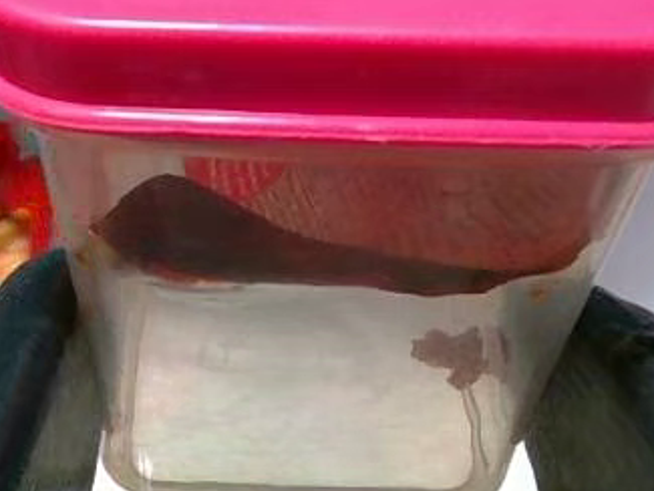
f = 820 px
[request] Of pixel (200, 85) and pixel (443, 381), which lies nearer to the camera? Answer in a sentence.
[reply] Of pixel (200, 85) and pixel (443, 381), nearest the camera position is pixel (200, 85).
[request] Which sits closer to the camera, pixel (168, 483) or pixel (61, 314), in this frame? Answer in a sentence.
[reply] Between pixel (168, 483) and pixel (61, 314), the one closer to the camera is pixel (61, 314).
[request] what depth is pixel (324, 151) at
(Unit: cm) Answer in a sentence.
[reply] Looking through the camera, pixel (324, 151) is about 6.5 cm away.
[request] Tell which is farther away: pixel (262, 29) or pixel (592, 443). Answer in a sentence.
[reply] Of pixel (262, 29) and pixel (592, 443), the one farther from the camera is pixel (592, 443).
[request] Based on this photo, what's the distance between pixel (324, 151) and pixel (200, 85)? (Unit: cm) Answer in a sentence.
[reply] A string stretched from pixel (324, 151) to pixel (200, 85) would measure 1.1 cm.
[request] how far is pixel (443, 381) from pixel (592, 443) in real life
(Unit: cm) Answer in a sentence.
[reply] The 3D distance between pixel (592, 443) and pixel (443, 381) comes to 1.7 cm.
